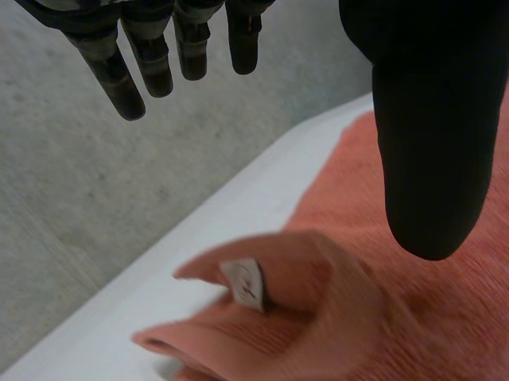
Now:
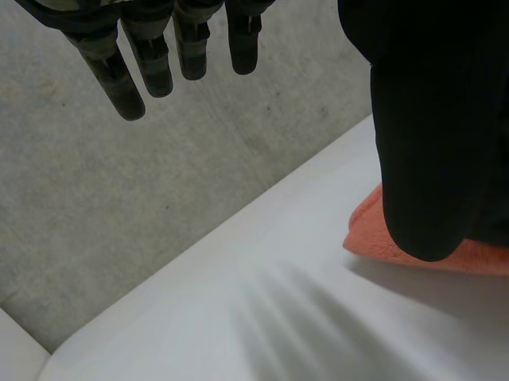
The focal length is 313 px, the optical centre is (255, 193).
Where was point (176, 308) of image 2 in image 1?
out of view
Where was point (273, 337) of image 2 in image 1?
out of view
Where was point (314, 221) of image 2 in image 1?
[111, 353]
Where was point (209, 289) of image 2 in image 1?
out of view
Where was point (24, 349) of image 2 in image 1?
out of view
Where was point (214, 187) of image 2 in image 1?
[10, 306]
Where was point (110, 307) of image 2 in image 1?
out of view
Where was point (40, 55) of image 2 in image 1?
out of view
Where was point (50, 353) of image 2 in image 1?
out of view
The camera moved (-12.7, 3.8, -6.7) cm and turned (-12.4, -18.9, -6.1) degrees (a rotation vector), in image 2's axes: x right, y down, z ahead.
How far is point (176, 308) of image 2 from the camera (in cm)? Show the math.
Same point in image 1: out of view, so can't triangulate
Estimated depth ~ 45.5 cm
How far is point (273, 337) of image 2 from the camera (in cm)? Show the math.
Same point in image 1: out of view, so can't triangulate
Estimated depth ~ 28.4 cm
